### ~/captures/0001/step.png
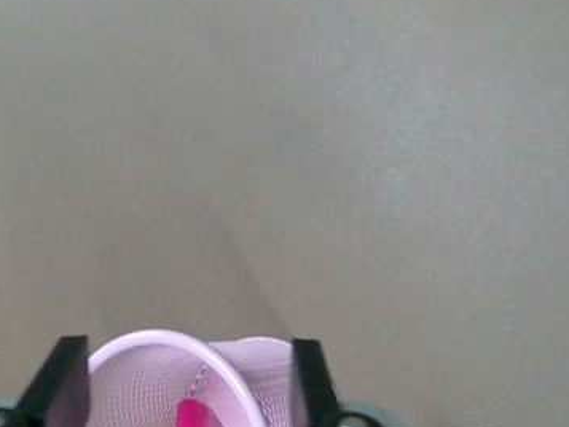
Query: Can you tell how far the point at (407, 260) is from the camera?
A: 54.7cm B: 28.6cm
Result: B: 28.6cm
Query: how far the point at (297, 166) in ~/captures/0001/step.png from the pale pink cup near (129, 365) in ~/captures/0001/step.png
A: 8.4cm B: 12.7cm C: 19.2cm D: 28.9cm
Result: B: 12.7cm
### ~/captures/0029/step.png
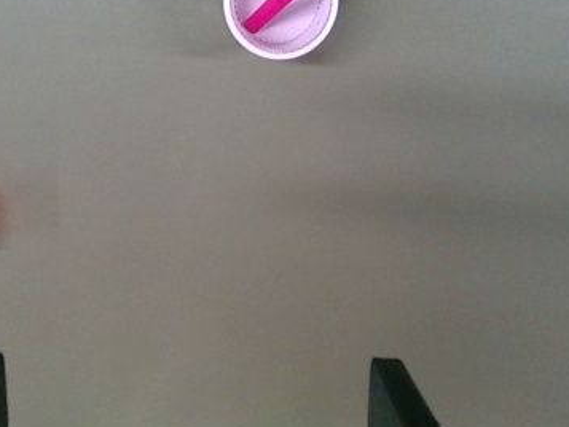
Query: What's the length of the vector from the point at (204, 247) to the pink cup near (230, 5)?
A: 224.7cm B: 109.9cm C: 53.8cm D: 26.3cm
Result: D: 26.3cm
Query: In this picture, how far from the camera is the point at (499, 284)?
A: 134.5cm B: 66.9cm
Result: B: 66.9cm
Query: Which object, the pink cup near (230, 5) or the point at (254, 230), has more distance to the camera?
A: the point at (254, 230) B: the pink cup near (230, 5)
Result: A: the point at (254, 230)
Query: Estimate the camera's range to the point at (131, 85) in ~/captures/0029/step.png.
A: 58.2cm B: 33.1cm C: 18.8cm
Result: A: 58.2cm
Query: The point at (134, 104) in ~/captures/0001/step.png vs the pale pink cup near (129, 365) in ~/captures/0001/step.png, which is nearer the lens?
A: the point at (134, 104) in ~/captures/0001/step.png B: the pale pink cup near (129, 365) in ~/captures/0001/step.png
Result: B: the pale pink cup near (129, 365) in ~/captures/0001/step.png
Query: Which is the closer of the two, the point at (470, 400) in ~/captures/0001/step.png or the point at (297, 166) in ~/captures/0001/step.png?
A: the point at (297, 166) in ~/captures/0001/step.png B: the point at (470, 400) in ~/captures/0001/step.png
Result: B: the point at (470, 400) in ~/captures/0001/step.png
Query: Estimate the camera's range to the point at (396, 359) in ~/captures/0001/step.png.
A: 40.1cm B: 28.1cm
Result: B: 28.1cm
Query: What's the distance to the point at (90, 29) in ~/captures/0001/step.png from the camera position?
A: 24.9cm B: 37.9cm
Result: B: 37.9cm
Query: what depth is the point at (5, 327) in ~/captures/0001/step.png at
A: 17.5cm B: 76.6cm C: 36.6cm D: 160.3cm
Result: C: 36.6cm
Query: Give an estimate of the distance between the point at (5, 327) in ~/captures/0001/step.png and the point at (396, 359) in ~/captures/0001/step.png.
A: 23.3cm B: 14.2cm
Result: A: 23.3cm
